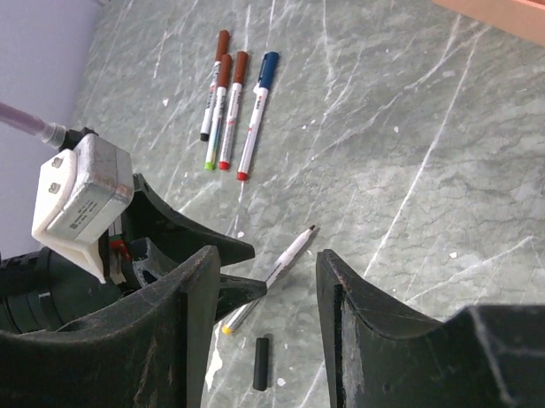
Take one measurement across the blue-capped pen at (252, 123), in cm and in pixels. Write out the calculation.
Real span ~ 13.9 cm
Endpoints: (238, 179), (272, 52)
Apparent span = sqrt((272 - 238)**2 + (179 - 52)**2) = 131 px
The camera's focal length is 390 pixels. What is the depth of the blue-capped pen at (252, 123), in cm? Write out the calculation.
Depth = focal length * real span / apparent span = 390 * 13.9 / 131 = 41.4 cm
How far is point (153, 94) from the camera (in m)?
0.56
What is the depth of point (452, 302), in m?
0.25
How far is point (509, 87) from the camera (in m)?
0.26
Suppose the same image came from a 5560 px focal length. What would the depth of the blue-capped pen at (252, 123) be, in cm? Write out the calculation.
Depth = focal length * real span / apparent span = 5560 * 13.9 / 131 = 590.0 cm
